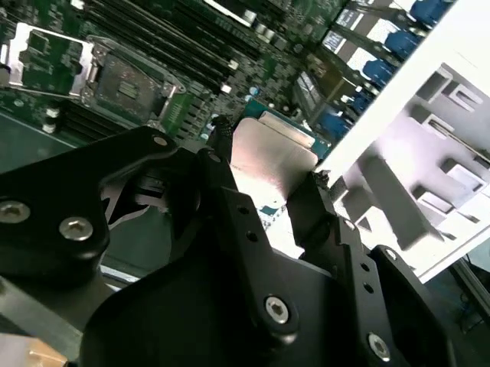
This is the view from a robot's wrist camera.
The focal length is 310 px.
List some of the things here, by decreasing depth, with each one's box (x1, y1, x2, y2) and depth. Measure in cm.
blue-capped connector: [320, 113, 349, 141], 20.7 cm
blue-capped connector: [349, 90, 374, 115], 20.1 cm
blue-capped connector: [362, 59, 396, 89], 18.6 cm
blue-capped connector: [384, 31, 422, 60], 17.8 cm

